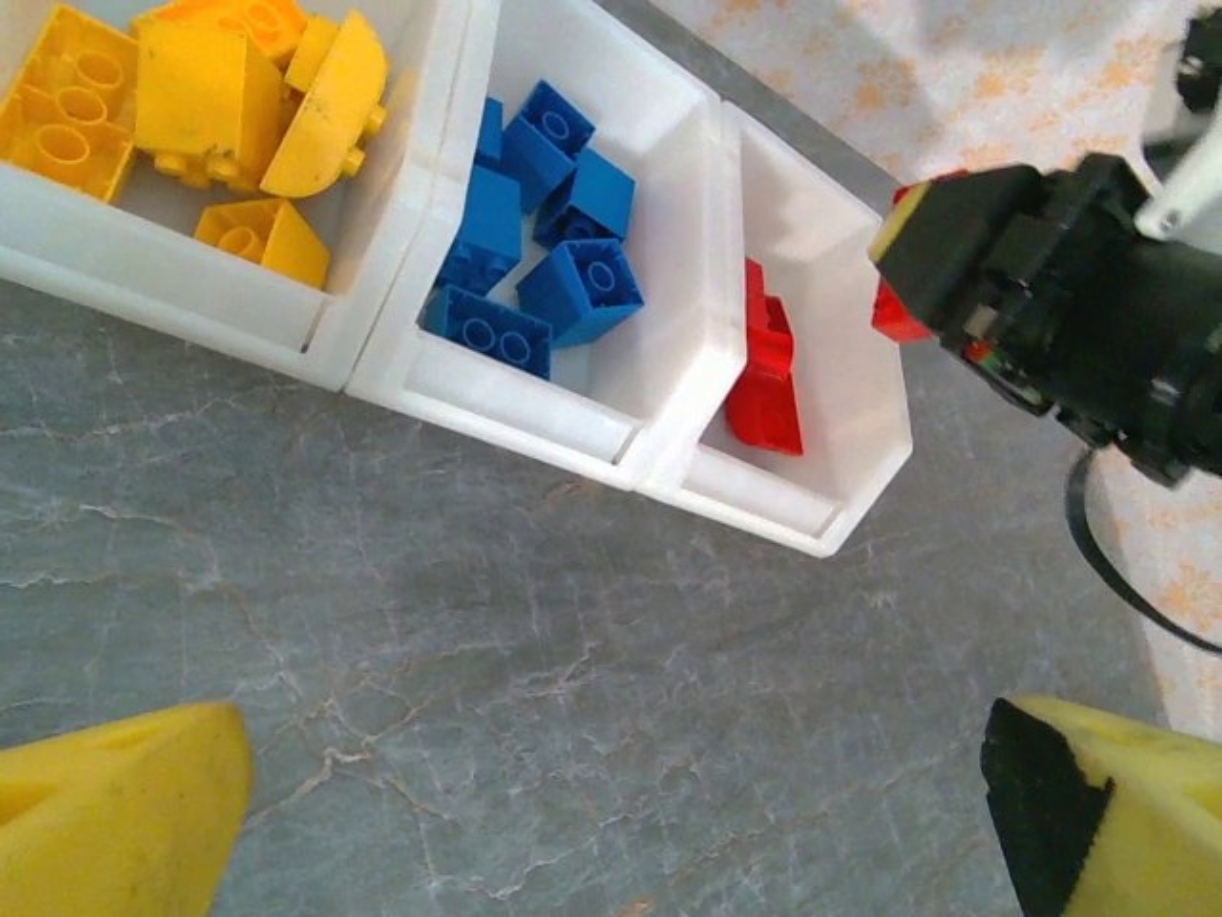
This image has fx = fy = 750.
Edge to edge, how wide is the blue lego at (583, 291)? 4.4 cm
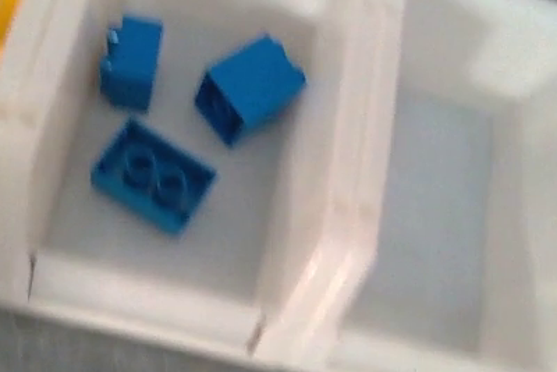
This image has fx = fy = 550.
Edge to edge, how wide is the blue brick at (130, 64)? 2.4 cm
